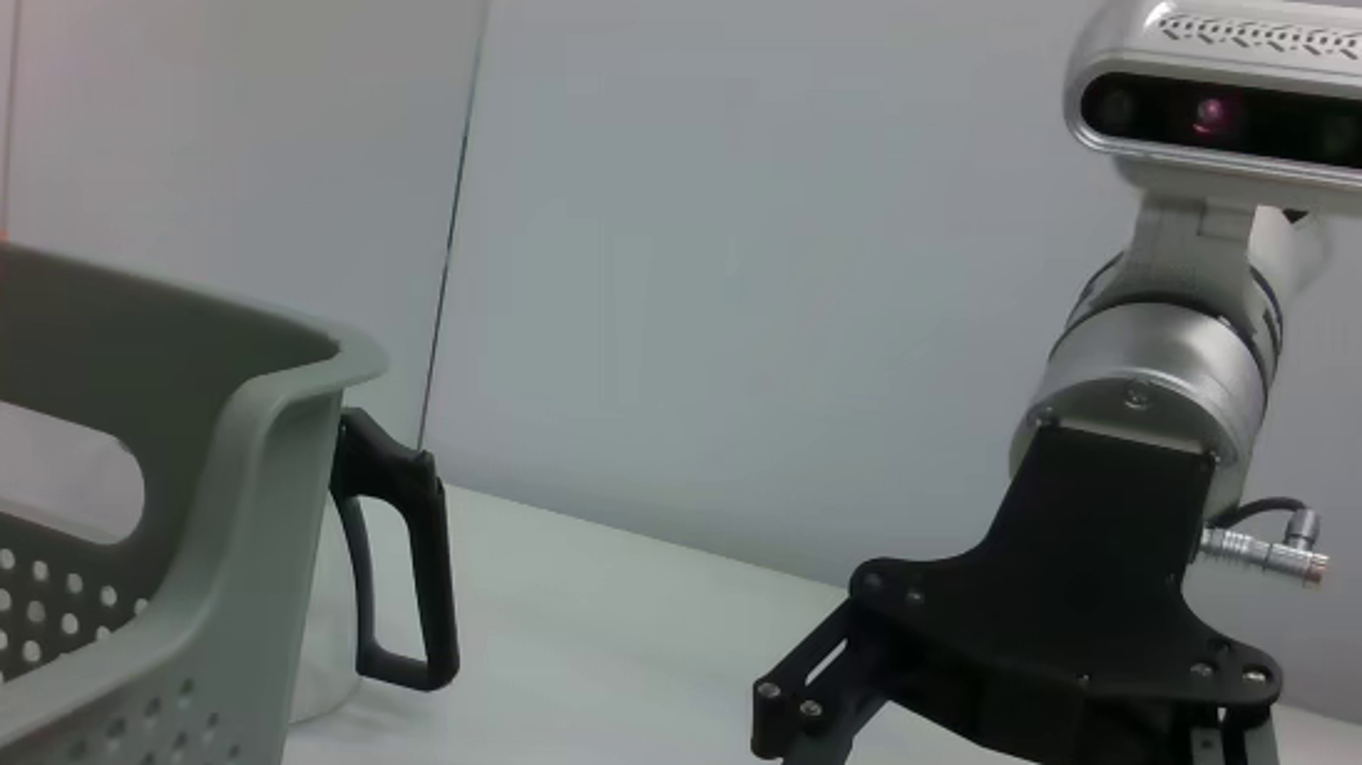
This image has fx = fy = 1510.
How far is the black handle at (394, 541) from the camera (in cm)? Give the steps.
Real size ≈ 10.5 cm
Endpoints: (378, 426), (416, 690)
Apparent size = √((416 − 378)² + (690 − 426)²) = 267 px
Distance from the camera = focal length × real size ÷ apparent size = 1510 × 10.5 ÷ 267 = 59.4 cm
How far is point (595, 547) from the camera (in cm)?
87.1
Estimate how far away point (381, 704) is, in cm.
61.1
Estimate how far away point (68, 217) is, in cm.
60.3
